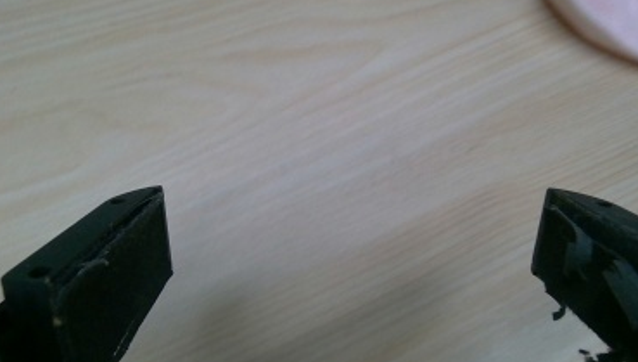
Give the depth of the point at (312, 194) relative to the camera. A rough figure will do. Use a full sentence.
From the viewpoint of this photo, the point at (312, 194) is 13 cm away.

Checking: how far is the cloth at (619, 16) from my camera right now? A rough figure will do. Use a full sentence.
Seen from the camera, the cloth at (619, 16) lies at a depth of 18 cm.

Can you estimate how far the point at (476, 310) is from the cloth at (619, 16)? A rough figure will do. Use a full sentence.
The estimated distance from the point at (476, 310) to the cloth at (619, 16) is 16 cm.

